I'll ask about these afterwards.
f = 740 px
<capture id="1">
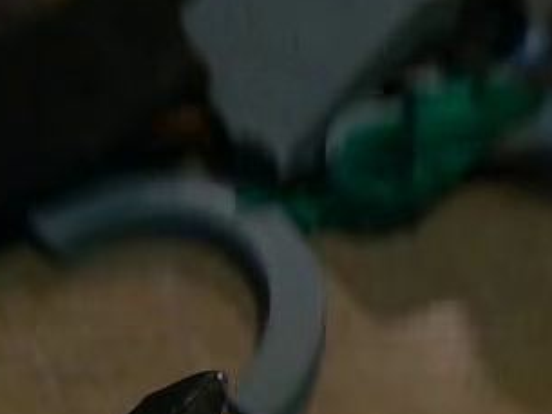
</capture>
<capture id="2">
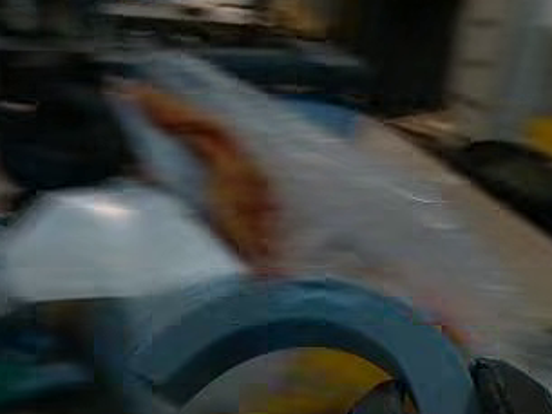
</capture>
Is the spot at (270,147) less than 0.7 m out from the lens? yep
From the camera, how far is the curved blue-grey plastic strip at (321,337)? Maybe 0.101 m.
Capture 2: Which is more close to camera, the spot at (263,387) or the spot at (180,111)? The spot at (263,387) is closest.
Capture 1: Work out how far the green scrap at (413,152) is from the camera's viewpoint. 0.137 m, roughly.
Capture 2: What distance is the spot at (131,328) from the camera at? I'd estimate 0.276 m.
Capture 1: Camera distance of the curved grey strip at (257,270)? 0.137 m from the camera.
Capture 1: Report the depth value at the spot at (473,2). Estimated at 0.144 m.
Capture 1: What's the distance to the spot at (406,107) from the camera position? About 0.139 m from the camera.
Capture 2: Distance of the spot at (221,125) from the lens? It's roughly 0.389 m from the lens.
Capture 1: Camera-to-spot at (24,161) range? About 0.144 m from the camera.
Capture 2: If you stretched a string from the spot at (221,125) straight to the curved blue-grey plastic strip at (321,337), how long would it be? Just about 0.296 m.
